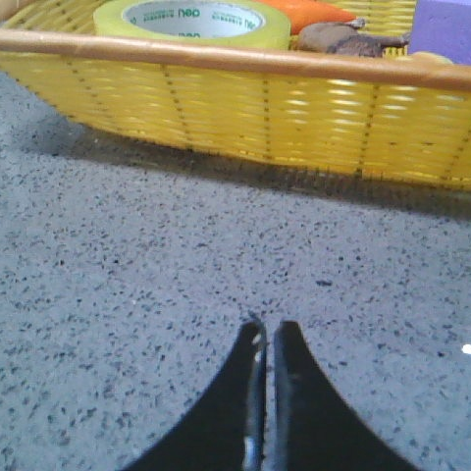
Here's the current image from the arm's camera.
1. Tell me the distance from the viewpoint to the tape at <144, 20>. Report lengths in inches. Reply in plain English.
The tape at <144, 20> lies at roughly 11.8 inches from the camera.
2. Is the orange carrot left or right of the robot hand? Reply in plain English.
For alignment with the orange carrot, the direction of travel is right.
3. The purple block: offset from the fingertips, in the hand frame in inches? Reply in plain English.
In gripper coordinates, the offset from the fingertips to the purple block is 4.9 inches to the right, 3.1 inches up and 9.2 inches forward.
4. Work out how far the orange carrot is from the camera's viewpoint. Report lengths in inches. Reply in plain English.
From where the picture was taken, the orange carrot is about 15.1 inches away.
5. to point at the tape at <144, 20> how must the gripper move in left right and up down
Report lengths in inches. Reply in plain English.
Lining the jaws up with the tape at <144, 20> requires a translation of 2.9 inches to the left and 3.3 inches up.
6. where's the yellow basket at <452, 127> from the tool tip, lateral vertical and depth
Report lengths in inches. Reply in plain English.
The three-part move needed to put the fingertips on the yellow basket is 3.1 inches to the right, 1.5 inches up and 4.0 inches forward.
